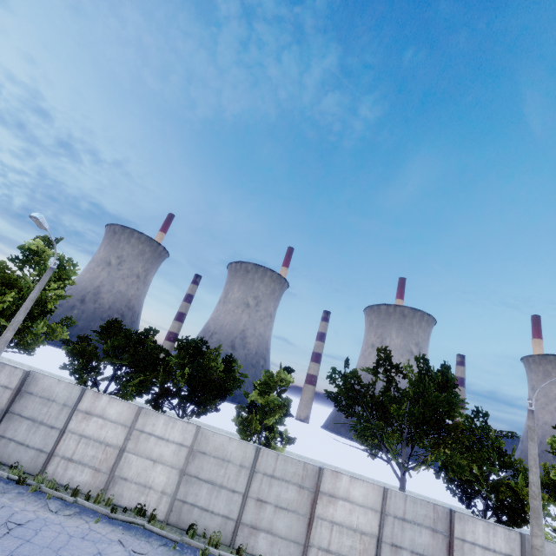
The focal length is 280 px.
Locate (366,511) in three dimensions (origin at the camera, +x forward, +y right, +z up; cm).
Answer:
(1185, 376, -994)

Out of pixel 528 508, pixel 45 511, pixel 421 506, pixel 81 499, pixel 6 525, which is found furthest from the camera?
pixel 528 508

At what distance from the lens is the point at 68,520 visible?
32.3 ft

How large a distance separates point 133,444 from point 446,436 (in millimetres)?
14570

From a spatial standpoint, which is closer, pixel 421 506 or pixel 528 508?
pixel 421 506

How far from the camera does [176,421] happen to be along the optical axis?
507 inches

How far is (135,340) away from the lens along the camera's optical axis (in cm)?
1783

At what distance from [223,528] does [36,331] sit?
1572 cm

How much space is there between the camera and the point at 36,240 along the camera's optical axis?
17297mm

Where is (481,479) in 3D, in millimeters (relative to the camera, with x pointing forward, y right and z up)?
(16375, 12000, -11846)

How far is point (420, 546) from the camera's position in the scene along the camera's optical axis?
11.5 m

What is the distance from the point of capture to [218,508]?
11.7 meters

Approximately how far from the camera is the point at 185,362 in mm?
17984

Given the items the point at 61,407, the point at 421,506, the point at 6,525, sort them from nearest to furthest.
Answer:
the point at 6,525 → the point at 421,506 → the point at 61,407

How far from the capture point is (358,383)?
17.6m

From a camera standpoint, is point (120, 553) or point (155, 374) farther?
point (155, 374)

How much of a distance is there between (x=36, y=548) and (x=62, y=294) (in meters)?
13.1

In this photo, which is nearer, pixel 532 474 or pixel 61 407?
pixel 532 474

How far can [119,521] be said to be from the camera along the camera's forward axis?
10.7 metres

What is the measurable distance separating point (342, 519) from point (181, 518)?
6.76 meters

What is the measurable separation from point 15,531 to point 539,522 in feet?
60.6

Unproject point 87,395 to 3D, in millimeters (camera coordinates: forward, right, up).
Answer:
(13156, -9024, -5571)

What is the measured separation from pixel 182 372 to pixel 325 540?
1151 centimetres
